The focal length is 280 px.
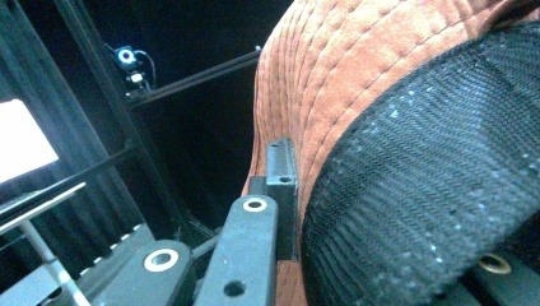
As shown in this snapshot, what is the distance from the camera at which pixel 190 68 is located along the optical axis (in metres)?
1.234

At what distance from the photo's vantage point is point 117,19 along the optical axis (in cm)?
122.9

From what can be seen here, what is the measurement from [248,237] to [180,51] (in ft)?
4.290

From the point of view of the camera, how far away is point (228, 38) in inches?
43.36

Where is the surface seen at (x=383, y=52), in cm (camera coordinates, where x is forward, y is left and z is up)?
(7.5, -3.1, 2.7)

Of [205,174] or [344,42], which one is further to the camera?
[205,174]

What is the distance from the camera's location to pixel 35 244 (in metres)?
1.286

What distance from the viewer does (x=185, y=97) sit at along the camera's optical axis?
52.44 inches

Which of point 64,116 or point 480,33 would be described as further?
point 64,116

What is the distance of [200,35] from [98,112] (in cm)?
63.4

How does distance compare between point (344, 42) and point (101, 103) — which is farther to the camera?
point (101, 103)

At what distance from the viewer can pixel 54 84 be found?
72.06 inches

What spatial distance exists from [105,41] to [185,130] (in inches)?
20.84

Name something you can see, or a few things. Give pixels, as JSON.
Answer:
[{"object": "stitched brim", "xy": [287, 128]}]

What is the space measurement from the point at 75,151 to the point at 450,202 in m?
2.393

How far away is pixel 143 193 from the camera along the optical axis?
4.698 feet

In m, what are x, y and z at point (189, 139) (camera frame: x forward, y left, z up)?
(1.464, 0.428, 0.072)

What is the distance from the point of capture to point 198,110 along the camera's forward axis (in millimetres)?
1343
